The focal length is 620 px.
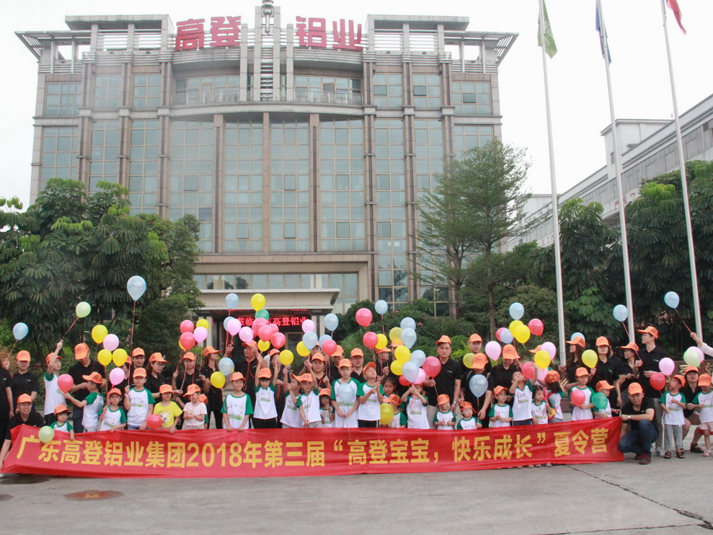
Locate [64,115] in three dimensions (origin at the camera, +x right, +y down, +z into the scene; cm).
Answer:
(-1901, -993, 4031)

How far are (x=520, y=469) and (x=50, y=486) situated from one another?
560cm

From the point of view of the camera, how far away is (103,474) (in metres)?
7.55

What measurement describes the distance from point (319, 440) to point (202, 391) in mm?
2204

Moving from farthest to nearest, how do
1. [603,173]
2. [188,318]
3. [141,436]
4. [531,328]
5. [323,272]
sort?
[603,173] > [323,272] > [188,318] > [531,328] > [141,436]

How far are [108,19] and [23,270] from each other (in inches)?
1200

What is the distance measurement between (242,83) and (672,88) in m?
28.7

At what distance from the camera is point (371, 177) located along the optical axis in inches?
1574

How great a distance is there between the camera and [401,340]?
9157 millimetres

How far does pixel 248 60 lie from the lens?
4105 centimetres

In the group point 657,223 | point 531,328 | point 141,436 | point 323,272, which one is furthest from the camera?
point 323,272

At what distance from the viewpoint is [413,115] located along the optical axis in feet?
132

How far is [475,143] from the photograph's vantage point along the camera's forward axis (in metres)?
40.4

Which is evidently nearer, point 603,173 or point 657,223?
point 657,223

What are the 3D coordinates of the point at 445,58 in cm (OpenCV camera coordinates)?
(589, -1386, 4117)

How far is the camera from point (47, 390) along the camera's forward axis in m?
8.33

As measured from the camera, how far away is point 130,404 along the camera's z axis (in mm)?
8135

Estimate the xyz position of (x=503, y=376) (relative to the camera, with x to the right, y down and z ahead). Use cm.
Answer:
(200, 149, 845)

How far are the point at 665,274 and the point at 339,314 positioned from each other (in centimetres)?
1953

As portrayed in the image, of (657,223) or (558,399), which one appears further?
(657,223)

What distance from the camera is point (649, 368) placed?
27.9 ft

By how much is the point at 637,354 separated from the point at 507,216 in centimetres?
1973

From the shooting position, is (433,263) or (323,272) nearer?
(433,263)
